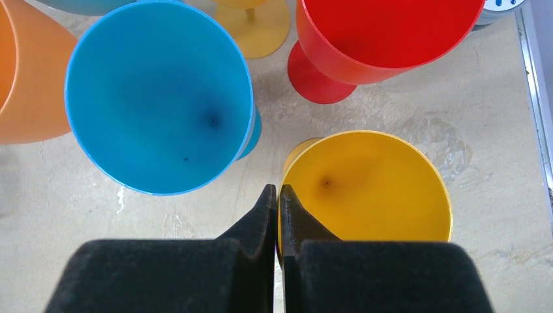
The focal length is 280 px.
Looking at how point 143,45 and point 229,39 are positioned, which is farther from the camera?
point 143,45

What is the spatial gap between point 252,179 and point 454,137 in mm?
216

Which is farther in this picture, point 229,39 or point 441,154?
point 441,154

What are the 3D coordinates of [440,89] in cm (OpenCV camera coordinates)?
(16.4, -7.4, 29.0)

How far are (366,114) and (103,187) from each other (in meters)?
0.280

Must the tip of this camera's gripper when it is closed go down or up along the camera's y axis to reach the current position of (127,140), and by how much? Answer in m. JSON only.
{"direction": "up", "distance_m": 0.026}

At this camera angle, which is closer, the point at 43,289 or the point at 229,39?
the point at 229,39

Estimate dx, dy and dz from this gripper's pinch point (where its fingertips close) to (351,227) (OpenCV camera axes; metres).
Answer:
(0.043, 0.025, 0.019)

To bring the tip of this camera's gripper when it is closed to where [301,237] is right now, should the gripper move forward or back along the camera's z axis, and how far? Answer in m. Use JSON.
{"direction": "back", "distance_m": 0.069}

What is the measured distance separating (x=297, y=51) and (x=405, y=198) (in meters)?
0.195

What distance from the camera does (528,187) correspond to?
0.977 feet

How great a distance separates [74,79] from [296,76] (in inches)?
7.84

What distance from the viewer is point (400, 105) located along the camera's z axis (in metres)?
0.290

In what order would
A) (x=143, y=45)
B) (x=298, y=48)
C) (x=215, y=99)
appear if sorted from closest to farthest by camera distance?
1. (x=143, y=45)
2. (x=215, y=99)
3. (x=298, y=48)

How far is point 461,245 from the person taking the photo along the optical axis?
30.0cm

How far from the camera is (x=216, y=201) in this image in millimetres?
292

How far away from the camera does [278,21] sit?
0.281 m

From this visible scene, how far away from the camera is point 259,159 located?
290 mm

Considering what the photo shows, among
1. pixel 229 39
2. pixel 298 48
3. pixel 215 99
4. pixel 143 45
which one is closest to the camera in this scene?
pixel 229 39

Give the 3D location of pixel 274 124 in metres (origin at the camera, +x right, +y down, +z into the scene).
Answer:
(-0.007, -0.037, 0.288)

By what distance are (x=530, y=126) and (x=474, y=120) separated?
0.061m

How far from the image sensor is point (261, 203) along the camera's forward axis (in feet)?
0.376

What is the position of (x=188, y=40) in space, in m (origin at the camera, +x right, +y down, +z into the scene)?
(-0.048, -0.061, 0.144)

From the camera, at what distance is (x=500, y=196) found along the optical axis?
29.8 cm

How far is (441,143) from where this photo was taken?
0.293 metres

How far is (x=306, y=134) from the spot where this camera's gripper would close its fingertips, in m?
0.149

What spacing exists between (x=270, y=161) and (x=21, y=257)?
0.278 m
